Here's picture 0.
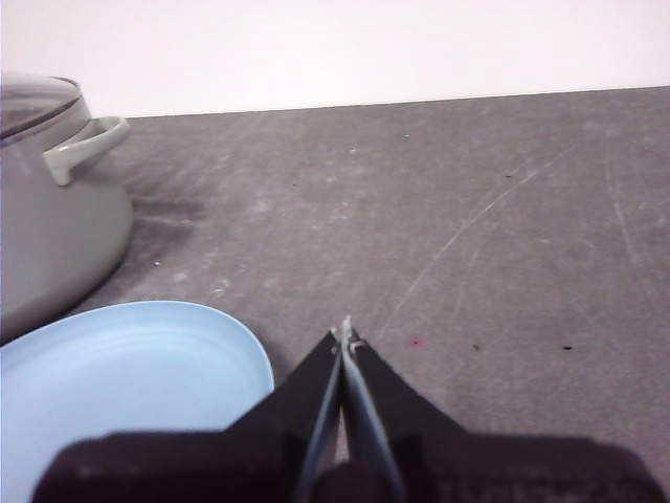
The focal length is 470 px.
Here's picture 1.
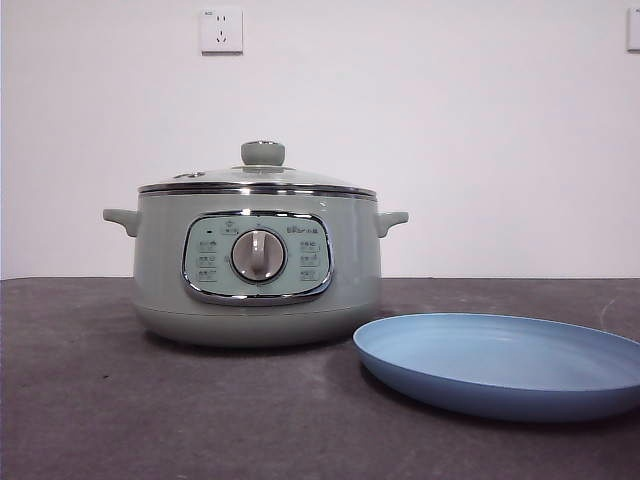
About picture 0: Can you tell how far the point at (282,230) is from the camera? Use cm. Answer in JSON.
{"result_cm": 43.4}
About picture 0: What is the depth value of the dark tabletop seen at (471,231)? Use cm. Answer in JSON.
{"result_cm": 40.0}
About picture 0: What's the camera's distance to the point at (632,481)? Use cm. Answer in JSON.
{"result_cm": 5.4}
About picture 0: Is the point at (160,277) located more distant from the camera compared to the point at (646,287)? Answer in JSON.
{"result": true}
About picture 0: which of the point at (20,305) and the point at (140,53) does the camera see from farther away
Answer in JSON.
{"result": "point at (140,53)"}
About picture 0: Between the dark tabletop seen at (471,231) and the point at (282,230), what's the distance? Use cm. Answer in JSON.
{"result_cm": 16.8}
